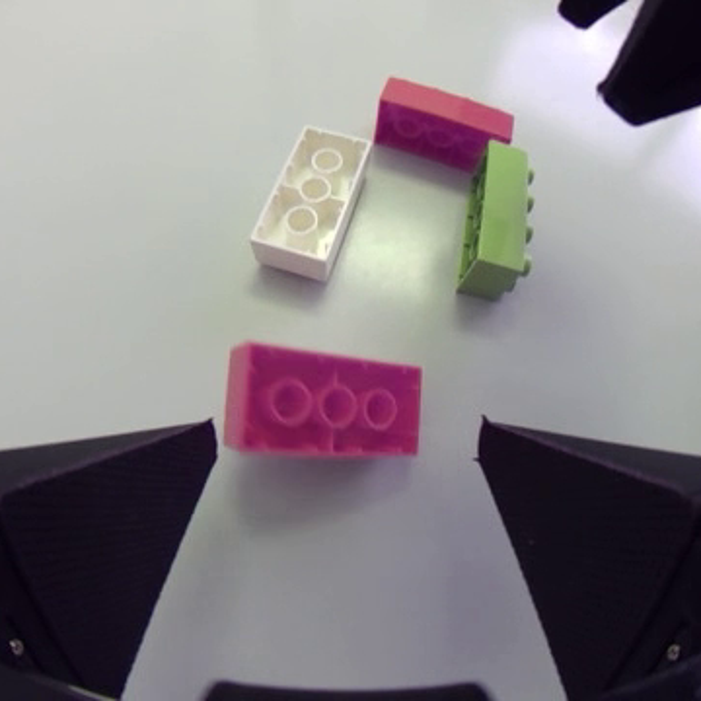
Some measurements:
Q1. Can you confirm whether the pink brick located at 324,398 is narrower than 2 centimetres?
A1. No.

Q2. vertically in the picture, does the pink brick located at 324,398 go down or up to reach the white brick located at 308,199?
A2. up

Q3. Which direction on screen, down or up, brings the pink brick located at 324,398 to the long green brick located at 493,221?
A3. up

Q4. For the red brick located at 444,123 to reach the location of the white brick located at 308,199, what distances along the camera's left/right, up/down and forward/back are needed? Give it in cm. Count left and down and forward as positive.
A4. (+6.0, +4.1, -1.0)

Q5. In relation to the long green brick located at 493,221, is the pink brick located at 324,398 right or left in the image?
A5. left

